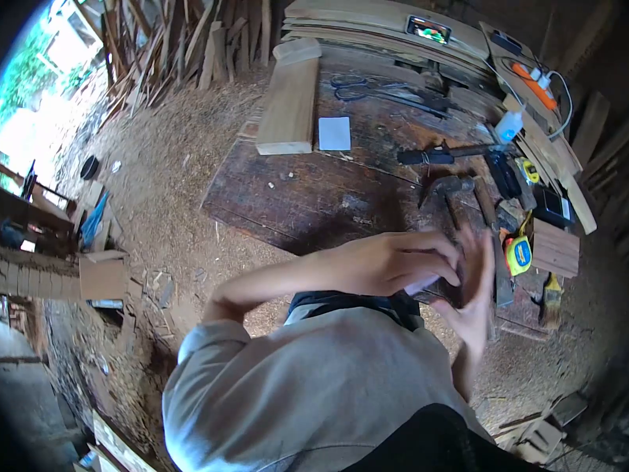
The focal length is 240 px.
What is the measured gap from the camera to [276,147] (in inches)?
15.98

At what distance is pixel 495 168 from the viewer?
392 millimetres

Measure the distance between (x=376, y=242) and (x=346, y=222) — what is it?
17.3 centimetres

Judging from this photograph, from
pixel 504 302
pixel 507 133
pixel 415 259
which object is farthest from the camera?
pixel 507 133

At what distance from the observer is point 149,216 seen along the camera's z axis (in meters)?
1.398

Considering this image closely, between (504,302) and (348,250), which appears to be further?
(504,302)

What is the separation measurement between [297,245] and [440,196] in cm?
27.2

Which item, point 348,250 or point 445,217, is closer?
point 348,250

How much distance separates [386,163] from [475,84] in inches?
24.24

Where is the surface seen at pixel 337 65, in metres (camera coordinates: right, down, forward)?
(0.048, -0.436, 0.503)

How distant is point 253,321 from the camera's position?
1245mm

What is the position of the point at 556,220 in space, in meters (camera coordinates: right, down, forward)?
(0.526, -0.037, 0.323)

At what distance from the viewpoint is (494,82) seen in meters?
0.560

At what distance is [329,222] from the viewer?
15.91 inches

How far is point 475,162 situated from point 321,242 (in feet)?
1.194

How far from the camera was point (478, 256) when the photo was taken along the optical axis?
26.6cm

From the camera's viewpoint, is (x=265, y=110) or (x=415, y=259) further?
(x=265, y=110)

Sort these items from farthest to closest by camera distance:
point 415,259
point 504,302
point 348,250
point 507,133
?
point 507,133 → point 504,302 → point 348,250 → point 415,259

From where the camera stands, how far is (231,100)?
5.115 feet

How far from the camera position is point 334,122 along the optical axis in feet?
1.433

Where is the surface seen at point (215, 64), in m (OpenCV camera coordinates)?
(-0.876, -1.443, 1.523)

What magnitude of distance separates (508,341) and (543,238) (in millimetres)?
1259

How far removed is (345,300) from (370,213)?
0.777 feet
